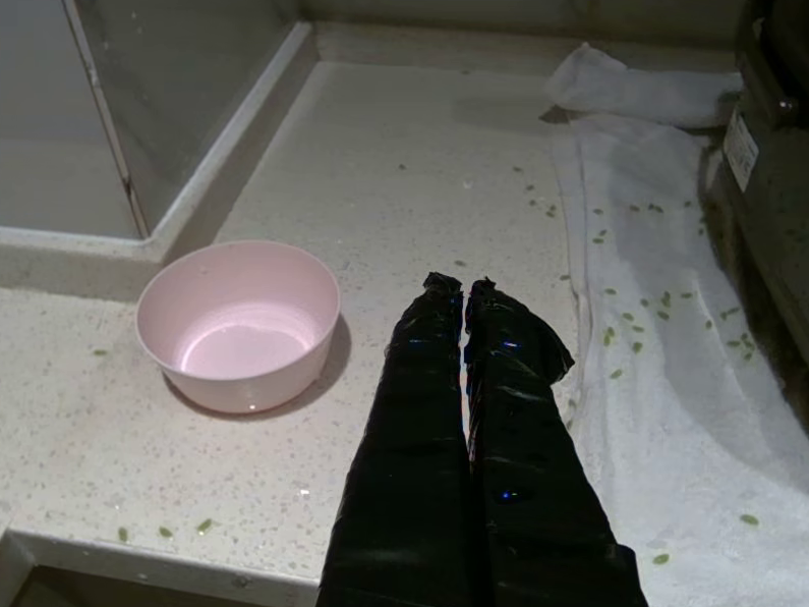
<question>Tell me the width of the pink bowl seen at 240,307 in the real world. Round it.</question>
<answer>12 centimetres</answer>
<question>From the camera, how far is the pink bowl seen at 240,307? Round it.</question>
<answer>44 centimetres</answer>
